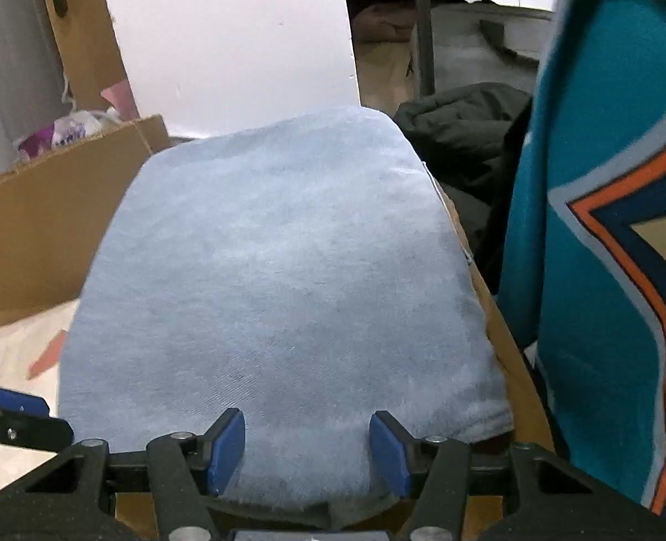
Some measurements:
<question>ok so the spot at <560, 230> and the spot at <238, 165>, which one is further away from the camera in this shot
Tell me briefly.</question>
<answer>The spot at <238, 165> is deeper.</answer>
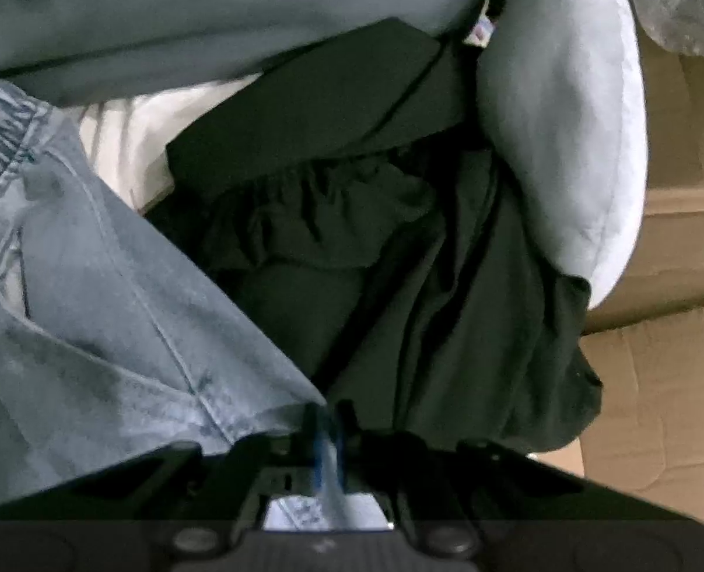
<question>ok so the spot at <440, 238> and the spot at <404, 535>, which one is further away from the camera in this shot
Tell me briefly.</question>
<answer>The spot at <440, 238> is deeper.</answer>
